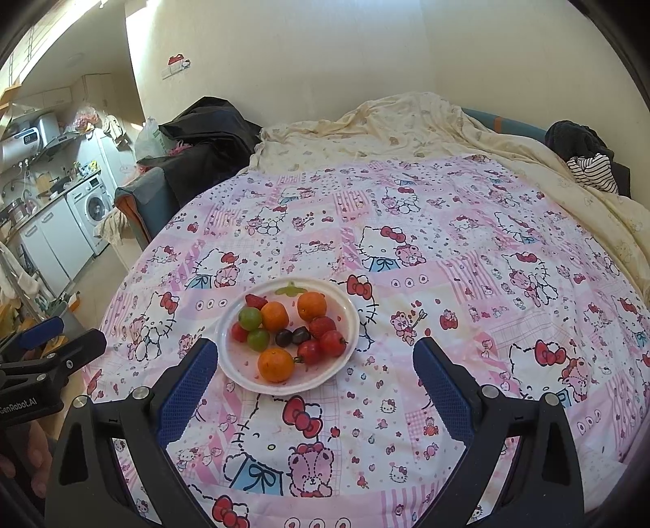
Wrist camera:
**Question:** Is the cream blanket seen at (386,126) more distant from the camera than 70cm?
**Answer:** Yes

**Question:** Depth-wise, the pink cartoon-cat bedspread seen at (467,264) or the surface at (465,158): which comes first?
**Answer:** The pink cartoon-cat bedspread seen at (467,264)

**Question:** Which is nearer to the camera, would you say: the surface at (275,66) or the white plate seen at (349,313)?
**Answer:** The white plate seen at (349,313)

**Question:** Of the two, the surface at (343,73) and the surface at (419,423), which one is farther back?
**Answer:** The surface at (343,73)

